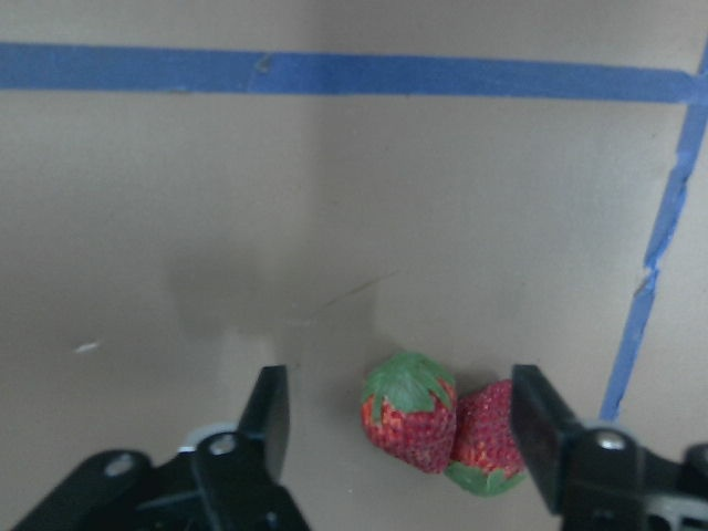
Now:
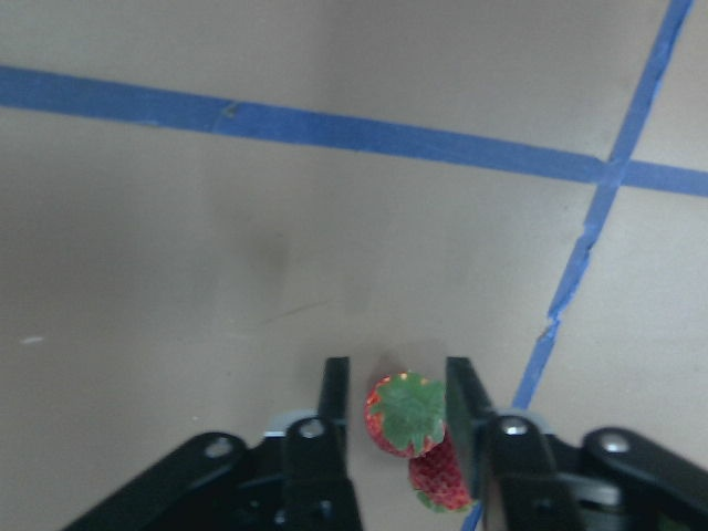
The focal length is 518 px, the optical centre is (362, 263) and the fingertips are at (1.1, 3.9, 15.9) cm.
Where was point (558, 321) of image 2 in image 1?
[656, 270]
